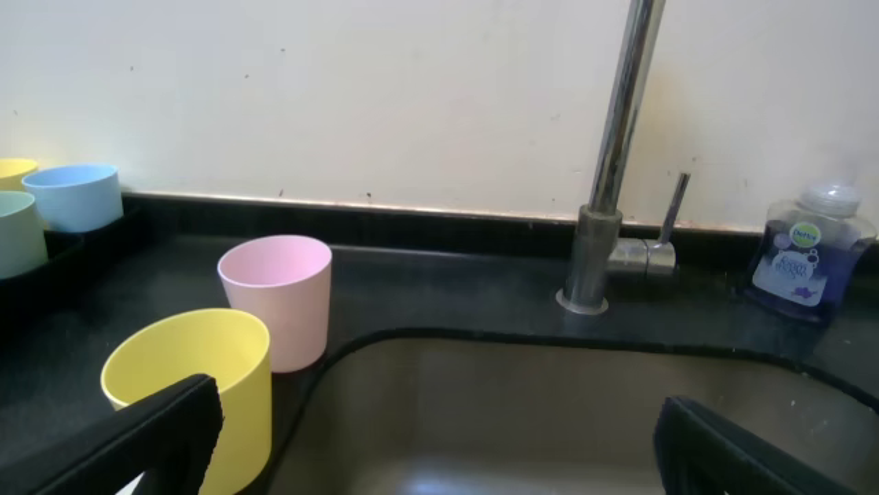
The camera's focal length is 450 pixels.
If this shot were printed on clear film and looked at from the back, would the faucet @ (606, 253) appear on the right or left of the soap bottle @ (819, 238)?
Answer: Right.
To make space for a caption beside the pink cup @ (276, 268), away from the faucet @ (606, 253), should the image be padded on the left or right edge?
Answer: Left.
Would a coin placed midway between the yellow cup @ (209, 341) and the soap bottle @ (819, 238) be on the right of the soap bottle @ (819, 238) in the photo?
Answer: No.
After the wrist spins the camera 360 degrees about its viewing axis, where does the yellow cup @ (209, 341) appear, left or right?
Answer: Left.
